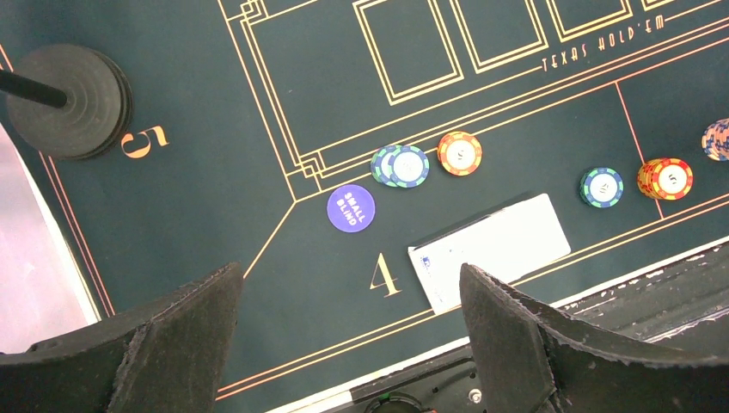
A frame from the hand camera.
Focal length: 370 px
Which is further off, pixel (528,21) or pixel (564,354)?

pixel (528,21)

what is distance of the black round weight at (73,99) to the camera
Use mm.

341

depth from camera for pixel (696,160)
Use mm.

376

Find the depth of pixel (544,186). Use mm.

373

Along the viewing direction, how far away is pixel (360,43) in mm?

364

Could you estimate how far pixel (299,135) is from the camera in mm?

366

How far away does pixel (707,320) sit from the point where this was shot in mm?

376

